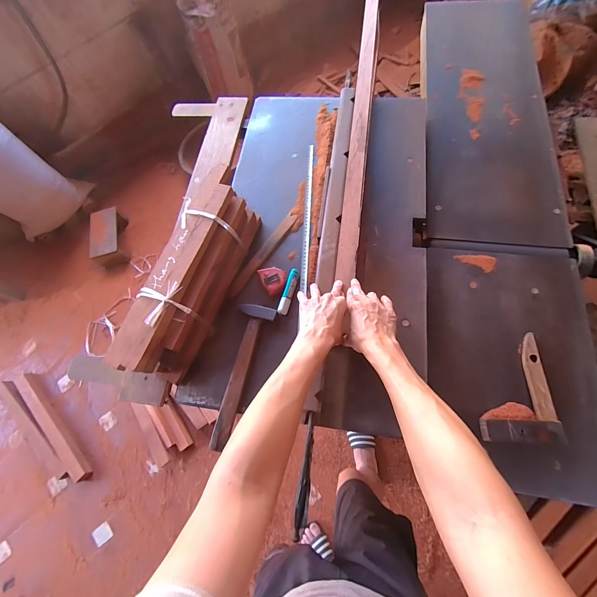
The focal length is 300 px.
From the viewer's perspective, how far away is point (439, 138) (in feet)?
2.745

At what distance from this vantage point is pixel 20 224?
1604mm

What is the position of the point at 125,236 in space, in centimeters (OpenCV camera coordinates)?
(-97.4, -34.9, 167.5)

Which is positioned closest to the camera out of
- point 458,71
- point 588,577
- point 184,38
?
point 458,71

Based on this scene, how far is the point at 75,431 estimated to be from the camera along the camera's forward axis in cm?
132.3

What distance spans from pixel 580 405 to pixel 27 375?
78.66 inches

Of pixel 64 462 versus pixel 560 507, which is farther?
pixel 64 462

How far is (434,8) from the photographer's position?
1.020 m

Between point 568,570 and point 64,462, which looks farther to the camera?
point 64,462

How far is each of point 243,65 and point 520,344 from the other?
2.122 meters

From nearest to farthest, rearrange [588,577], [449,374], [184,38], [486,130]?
1. [449,374]
2. [486,130]
3. [588,577]
4. [184,38]

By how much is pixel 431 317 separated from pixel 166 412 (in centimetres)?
115.4

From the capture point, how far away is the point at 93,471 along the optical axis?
1.262 meters

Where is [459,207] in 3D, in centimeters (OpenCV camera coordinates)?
(40.8, -23.0, 75.5)

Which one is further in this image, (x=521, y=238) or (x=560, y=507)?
(x=560, y=507)

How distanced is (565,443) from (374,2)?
1282mm

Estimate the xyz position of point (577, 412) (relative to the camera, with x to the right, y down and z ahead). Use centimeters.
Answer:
(53.0, 21.7, 56.6)

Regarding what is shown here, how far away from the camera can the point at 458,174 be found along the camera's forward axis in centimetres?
79.1

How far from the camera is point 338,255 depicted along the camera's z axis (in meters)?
0.645

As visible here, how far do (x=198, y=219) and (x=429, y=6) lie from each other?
1.147 metres

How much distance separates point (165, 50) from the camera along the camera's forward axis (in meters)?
1.709

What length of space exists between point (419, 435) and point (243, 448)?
7.78 inches

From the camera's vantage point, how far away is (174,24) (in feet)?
5.329
